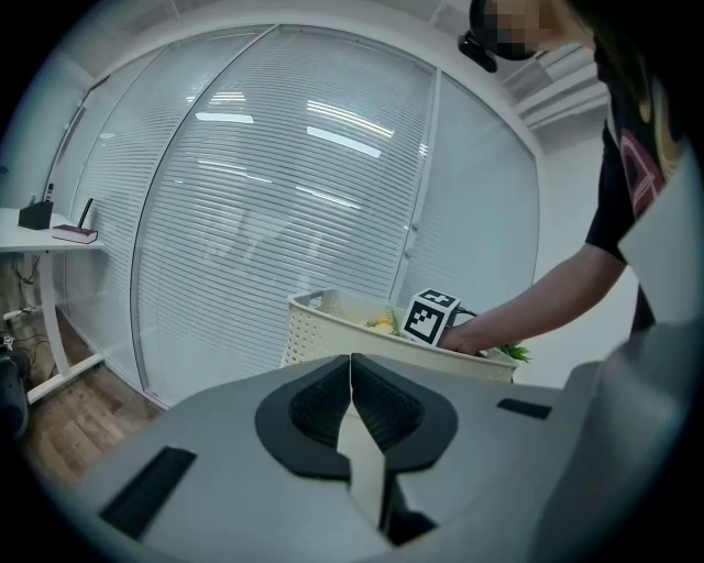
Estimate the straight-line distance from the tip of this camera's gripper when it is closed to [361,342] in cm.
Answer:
8.3

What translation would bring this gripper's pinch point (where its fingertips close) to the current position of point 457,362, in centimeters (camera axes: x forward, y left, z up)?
(6.3, -12.2, -5.0)

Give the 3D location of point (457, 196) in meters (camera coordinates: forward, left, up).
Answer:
(0.626, -0.471, 0.373)

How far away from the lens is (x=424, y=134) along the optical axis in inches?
22.32

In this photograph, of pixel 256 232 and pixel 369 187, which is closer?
pixel 256 232

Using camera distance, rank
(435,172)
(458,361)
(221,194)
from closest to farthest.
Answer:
(458,361), (221,194), (435,172)

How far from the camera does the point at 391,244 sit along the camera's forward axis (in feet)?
1.923

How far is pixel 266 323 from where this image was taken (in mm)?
529

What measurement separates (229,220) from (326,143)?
43.4 centimetres

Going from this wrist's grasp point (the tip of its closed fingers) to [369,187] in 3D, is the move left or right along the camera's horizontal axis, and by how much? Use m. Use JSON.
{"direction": "right", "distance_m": 0.053}

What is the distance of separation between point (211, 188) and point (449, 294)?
1012 millimetres

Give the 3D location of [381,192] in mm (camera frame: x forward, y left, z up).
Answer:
(560, -106, 316)

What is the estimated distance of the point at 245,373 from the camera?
0.526 m

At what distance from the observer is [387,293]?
59.8 centimetres

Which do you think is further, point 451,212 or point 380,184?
point 451,212

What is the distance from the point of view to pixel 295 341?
20.6cm

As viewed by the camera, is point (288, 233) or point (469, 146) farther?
point (469, 146)

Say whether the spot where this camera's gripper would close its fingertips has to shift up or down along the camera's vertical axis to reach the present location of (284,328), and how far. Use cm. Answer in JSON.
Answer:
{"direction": "down", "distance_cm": 11.7}

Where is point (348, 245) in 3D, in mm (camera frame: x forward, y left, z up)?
(557, 13, 115)

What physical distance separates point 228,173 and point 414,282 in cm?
79.0

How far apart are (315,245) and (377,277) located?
9.64 inches

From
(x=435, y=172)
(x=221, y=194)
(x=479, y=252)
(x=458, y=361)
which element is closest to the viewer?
(x=458, y=361)

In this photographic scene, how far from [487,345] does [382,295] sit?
1.328ft

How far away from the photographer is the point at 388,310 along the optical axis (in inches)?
16.52

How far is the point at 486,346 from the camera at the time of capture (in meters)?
0.208

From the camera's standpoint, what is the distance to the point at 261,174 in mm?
467

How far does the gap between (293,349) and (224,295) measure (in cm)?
45.5
